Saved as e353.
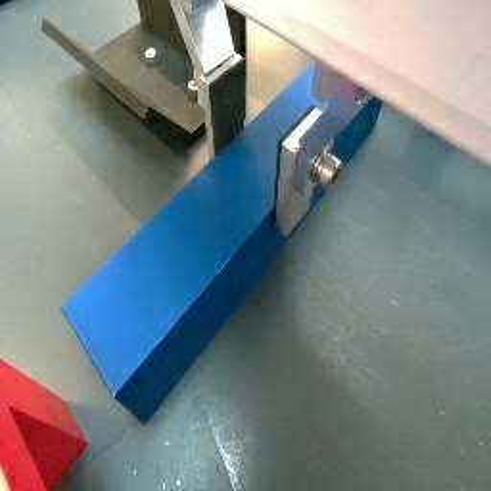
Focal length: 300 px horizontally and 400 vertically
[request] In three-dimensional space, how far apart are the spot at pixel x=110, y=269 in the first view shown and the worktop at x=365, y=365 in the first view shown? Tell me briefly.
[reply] Close to 11.6 centimeters.
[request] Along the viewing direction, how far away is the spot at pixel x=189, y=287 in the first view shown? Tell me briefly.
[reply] 11.4 centimeters, roughly.
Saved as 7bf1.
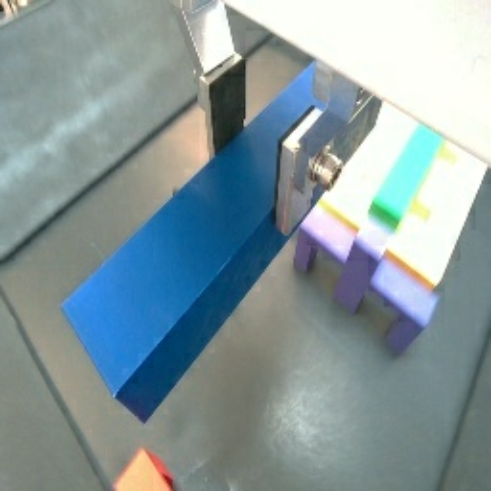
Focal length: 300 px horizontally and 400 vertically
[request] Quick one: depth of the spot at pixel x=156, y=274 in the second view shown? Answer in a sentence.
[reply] The depth is 11.8 centimeters.
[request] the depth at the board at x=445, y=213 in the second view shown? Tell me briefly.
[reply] Roughly 37.8 centimeters.
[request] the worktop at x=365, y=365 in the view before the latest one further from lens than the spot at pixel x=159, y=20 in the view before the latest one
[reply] no
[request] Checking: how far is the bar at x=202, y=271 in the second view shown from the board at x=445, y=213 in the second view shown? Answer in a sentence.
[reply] It comes to 38.2 centimeters.
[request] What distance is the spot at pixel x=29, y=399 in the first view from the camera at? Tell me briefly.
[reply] 9.9 centimeters or so.
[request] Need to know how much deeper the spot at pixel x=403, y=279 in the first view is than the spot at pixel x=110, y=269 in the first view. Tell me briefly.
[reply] Around 3.8 centimeters, I think.
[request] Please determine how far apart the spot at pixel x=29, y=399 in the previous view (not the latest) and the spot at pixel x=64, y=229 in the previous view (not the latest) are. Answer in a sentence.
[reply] That's roughly 9.5 centimeters.
